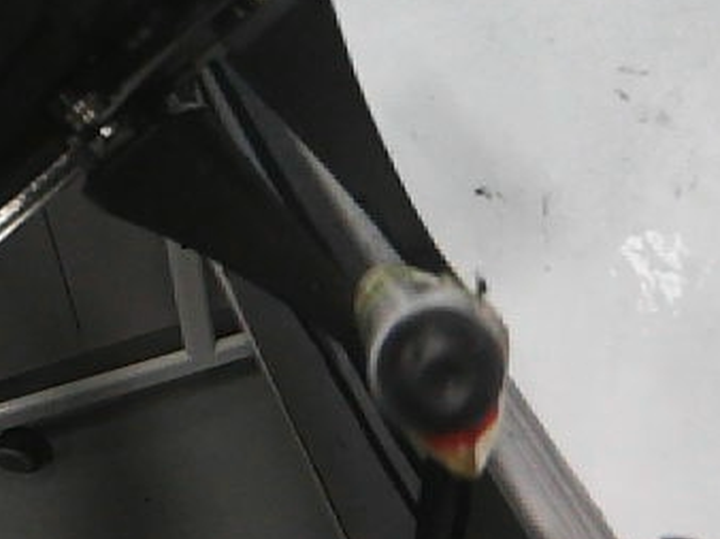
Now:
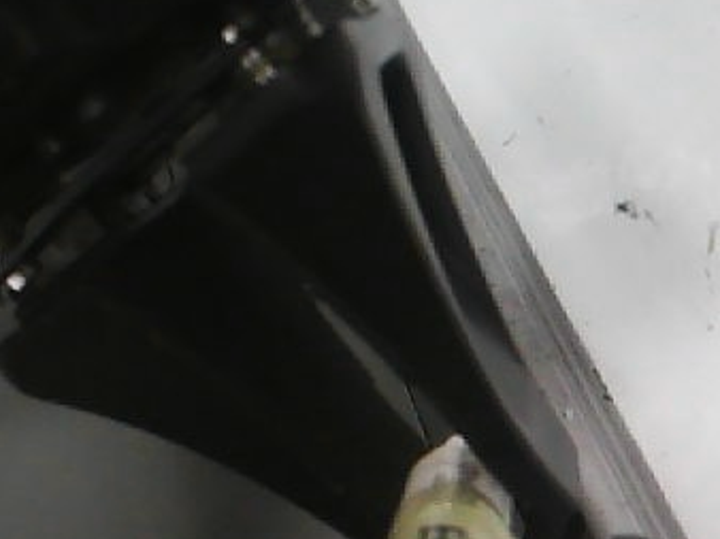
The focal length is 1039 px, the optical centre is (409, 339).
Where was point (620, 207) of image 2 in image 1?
[478, 191]
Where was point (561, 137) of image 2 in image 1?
[431, 145]
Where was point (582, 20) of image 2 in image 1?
[442, 59]
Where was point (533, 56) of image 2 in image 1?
[406, 88]
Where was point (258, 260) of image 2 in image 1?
[237, 146]
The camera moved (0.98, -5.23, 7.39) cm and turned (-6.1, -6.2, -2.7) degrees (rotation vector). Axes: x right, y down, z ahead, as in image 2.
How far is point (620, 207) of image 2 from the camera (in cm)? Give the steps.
In image 1: (478, 191)
Lens distortion: small
With the camera's turn undone = (478, 191) rotated by (6.1, 6.2, 2.7) degrees = (605, 79)
Disparity in y = 79 - 207 = -128 px
Pixels from centre = 79 - 339 = -260 px
Depth = (focal length * move down - pixels from centre * move ahead) / disparity = (1039 * (-5.23) - (-260) * 7.39) / (-128) = (-5433.97 - (-1921.4)) / (-128) = -3512.57 / (-128) = 27.4 cm
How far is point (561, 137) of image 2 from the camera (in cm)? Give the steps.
In image 1: (431, 145)
Lens distortion: small
With the camera's turn undone = (431, 145) rotated by (6.1, 6.2, 2.7) degrees = (558, 29)
Disparity in y = 29 - 137 = -108 px
Pixels from centre = 29 - 339 = -310 px
Depth = (focal length * move down - pixels from centre * move ahead) / disparity = (1039 * (-5.23) - (-310) * 7.39) / (-108) = (-5433.97 - (-2290.9)) / (-108) = -3143.07 / (-108) = 29.1 cm
